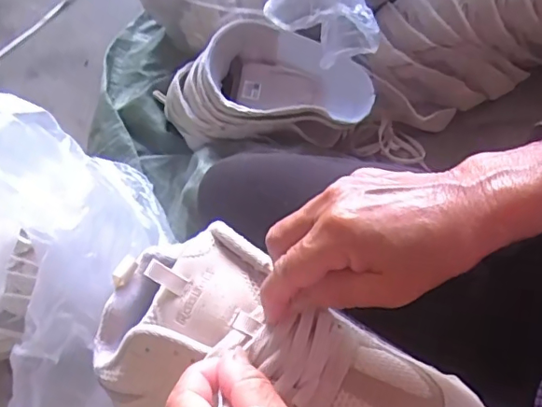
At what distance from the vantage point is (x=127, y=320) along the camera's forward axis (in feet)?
1.120

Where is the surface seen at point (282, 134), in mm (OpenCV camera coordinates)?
(16, -97, 748)

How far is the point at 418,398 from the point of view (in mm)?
280

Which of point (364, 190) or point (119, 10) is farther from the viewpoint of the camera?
point (119, 10)

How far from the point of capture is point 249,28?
0.722m

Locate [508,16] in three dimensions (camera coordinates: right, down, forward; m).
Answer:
(0.317, -0.249, 0.708)

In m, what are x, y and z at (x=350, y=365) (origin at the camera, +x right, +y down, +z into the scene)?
(0.044, 0.091, 0.297)

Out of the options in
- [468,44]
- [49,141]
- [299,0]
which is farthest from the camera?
[468,44]

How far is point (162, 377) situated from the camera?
12.19 inches

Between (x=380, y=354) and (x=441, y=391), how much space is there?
0.130 ft

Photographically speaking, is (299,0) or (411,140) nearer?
(299,0)

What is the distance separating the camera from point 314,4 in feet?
2.054

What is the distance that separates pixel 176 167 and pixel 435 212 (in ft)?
1.978

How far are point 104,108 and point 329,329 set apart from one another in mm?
625

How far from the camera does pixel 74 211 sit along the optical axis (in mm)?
526

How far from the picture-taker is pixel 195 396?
0.817 feet

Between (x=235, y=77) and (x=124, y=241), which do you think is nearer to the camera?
(x=124, y=241)

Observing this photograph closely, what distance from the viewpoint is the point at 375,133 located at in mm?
802

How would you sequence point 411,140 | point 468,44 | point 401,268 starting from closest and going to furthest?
point 401,268, point 468,44, point 411,140

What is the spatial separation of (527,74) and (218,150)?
1.548ft

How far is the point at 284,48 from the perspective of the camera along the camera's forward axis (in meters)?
0.746

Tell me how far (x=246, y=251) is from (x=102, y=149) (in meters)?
0.565

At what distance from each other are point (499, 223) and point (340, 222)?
0.249ft
